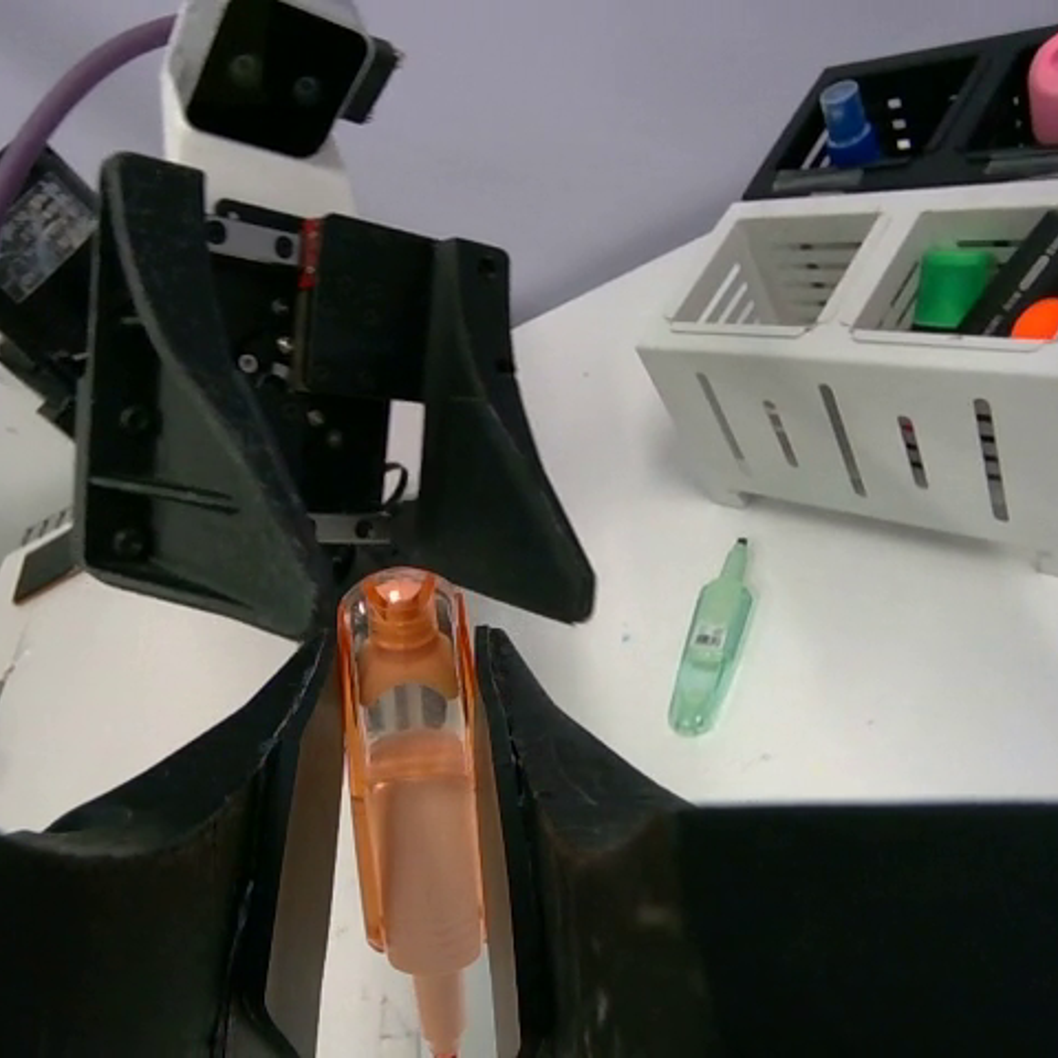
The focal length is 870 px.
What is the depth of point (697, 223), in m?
0.686
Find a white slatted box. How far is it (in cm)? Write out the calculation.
Pixel: (799, 384)
Edge pixels: (891, 195), (891, 521)
Apparent size = 521 - 195 = 326 px
True size: about 15.0 cm
Depth = focal length * true size / apparent size = 870 * 15.0 / 326 = 40.0 cm
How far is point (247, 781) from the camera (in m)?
0.083
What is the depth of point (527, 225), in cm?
69.2
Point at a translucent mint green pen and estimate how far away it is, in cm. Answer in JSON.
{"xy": [726, 600], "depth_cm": 45.4}
